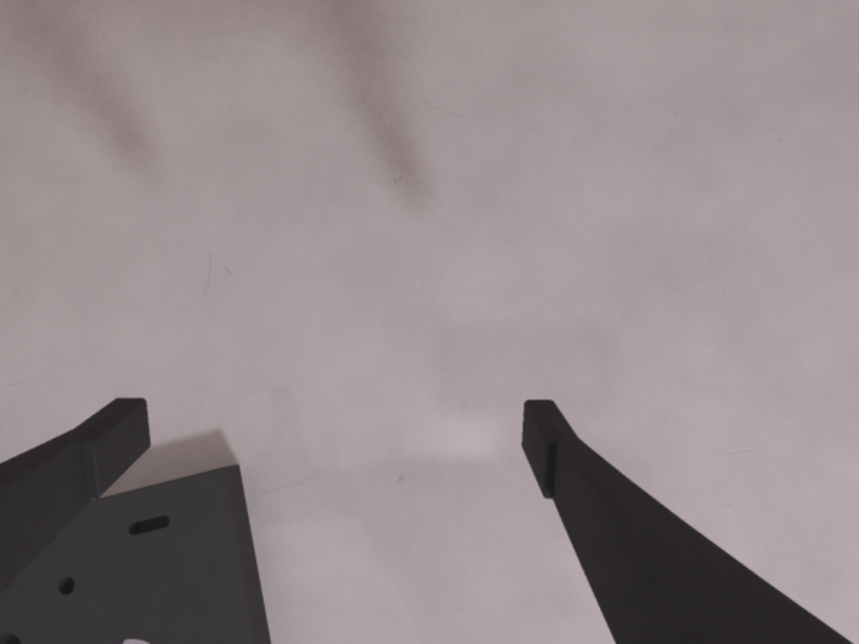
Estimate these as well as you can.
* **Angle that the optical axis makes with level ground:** 79°
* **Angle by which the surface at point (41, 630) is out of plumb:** 90°
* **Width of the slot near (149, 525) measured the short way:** 0.5 cm
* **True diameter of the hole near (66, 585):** 0.7 cm
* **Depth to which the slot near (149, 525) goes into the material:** 0.7 cm
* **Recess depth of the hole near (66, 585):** 0.6 cm
